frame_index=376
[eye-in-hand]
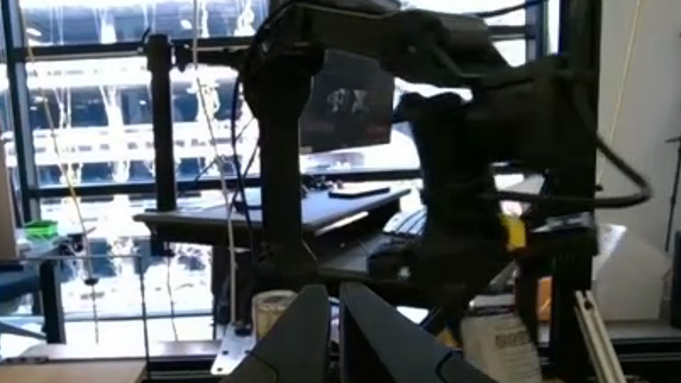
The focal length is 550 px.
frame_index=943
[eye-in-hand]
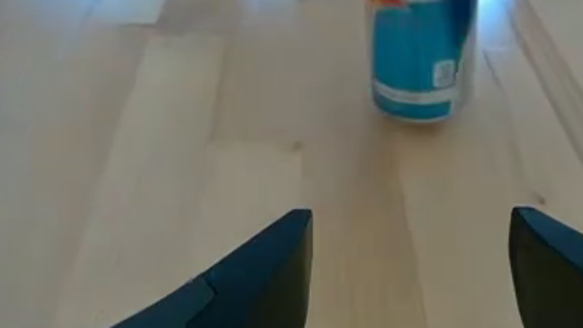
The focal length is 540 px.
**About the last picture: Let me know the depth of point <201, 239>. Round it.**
0.2 m.

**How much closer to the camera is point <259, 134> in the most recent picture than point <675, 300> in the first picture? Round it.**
2.9 m.

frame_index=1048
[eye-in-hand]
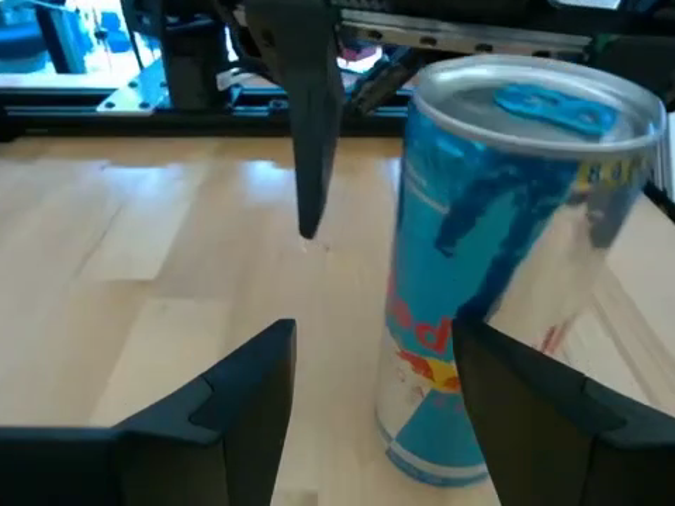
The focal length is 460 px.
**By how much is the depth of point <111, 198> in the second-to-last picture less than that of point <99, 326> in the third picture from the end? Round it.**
2.5 m.

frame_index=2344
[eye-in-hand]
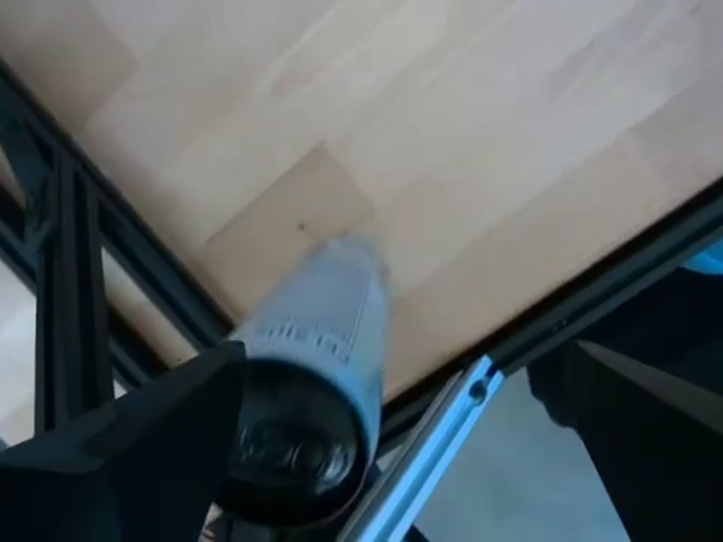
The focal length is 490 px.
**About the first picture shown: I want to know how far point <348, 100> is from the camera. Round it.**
1.3 m.

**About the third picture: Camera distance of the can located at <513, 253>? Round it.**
0.1 m.

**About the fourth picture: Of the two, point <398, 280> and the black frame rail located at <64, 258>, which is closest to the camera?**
The black frame rail located at <64, 258>.

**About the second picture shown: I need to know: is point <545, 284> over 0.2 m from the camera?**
Nope.

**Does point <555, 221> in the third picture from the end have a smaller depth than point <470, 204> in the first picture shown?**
Yep.

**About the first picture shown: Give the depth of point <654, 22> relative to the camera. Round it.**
3.1 m.

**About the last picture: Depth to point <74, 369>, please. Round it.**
0.2 m.

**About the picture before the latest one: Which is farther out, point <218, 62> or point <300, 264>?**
Point <218, 62>.

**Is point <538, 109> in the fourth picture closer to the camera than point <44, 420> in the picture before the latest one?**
Nope.

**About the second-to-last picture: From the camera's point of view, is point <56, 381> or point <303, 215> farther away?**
Point <56, 381>.

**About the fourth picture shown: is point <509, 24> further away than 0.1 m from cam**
Yep.

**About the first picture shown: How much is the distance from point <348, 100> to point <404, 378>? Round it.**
1.2 m.

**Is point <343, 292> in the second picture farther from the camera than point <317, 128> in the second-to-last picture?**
Yep.

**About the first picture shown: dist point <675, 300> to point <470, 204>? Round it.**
3.3 m.

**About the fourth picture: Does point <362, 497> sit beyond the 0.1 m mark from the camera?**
Yep.

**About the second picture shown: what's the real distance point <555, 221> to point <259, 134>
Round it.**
0.2 m.

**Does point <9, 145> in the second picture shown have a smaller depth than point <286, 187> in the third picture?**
Yep.

